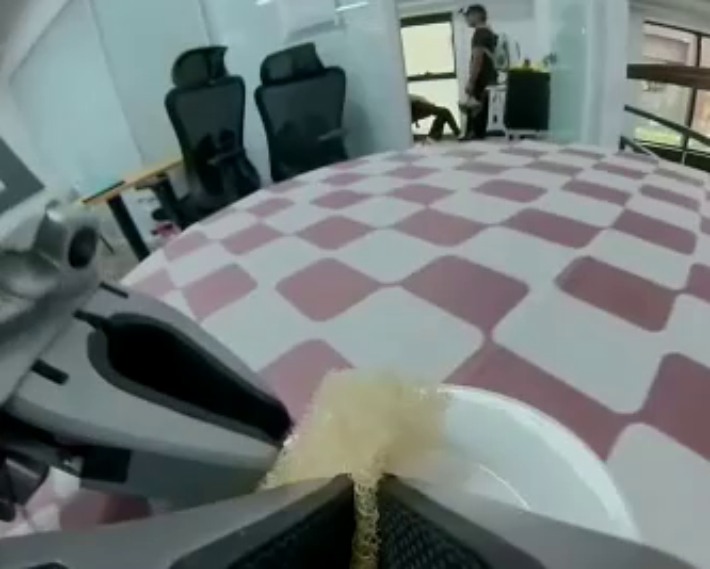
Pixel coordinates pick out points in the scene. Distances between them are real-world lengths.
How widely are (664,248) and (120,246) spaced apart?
3773mm

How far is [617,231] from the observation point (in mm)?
263

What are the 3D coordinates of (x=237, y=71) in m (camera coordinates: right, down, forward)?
(-0.685, -1.253, 1.663)

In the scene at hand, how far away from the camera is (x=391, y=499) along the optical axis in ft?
0.292

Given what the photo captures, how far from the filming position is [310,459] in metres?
0.119

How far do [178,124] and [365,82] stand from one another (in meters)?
0.942

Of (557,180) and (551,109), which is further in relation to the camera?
(551,109)

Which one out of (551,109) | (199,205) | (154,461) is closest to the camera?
(154,461)

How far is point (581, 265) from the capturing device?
228 mm

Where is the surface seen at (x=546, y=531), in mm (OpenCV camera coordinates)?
(47, 59, 57)

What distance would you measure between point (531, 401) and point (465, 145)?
24.18 inches

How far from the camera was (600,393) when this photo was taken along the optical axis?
135 mm

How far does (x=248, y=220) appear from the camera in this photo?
456mm

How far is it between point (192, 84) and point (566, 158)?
1.449 meters

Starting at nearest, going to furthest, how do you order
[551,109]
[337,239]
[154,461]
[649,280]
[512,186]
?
1. [154,461]
2. [649,280]
3. [337,239]
4. [512,186]
5. [551,109]

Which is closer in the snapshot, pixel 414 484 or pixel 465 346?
pixel 414 484

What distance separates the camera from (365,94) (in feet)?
5.233

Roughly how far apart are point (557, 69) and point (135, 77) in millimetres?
2838

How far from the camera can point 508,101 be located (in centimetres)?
234.9

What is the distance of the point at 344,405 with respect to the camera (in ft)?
0.420

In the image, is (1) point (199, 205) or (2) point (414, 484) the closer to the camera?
(2) point (414, 484)

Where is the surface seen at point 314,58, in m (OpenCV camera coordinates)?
(-0.199, -1.085, 1.383)

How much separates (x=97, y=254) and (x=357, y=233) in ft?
0.844
